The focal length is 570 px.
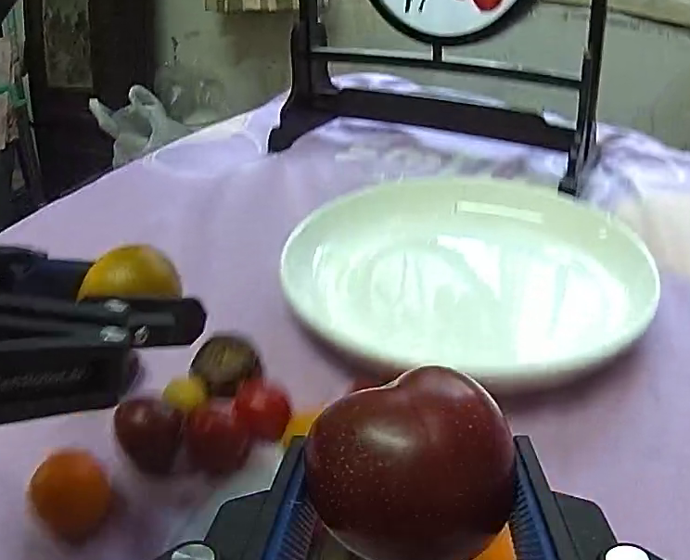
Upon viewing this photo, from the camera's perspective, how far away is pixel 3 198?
5.765ft

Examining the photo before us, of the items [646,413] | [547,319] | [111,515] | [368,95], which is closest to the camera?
[111,515]

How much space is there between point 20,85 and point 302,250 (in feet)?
5.816

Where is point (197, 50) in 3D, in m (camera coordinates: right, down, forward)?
(-0.459, -0.691, 1.597)

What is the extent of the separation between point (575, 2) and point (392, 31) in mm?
429

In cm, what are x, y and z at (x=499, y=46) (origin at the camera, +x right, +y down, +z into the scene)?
(32.5, -51.5, 114.8)

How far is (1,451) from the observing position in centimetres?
28.4

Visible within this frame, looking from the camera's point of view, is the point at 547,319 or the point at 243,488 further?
the point at 547,319

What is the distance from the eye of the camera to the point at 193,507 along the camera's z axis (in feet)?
0.841

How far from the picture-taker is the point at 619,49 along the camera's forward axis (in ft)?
3.291

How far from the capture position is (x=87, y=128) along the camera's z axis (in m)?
1.637

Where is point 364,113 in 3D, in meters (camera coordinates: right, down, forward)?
(0.020, -0.200, 0.670)

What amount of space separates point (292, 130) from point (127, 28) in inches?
45.93

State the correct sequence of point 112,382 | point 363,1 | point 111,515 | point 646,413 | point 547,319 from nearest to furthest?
point 112,382, point 111,515, point 646,413, point 547,319, point 363,1

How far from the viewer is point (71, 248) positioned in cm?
47.5

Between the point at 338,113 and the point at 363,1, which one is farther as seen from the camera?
the point at 363,1

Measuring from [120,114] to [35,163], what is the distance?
0.716 metres

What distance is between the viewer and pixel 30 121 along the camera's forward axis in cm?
176.2

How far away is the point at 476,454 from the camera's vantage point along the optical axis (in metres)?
0.100

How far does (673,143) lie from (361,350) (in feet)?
3.425

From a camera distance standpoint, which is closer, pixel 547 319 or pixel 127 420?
pixel 127 420

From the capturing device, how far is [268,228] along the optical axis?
1.593ft

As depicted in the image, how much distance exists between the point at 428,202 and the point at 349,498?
40.0 centimetres
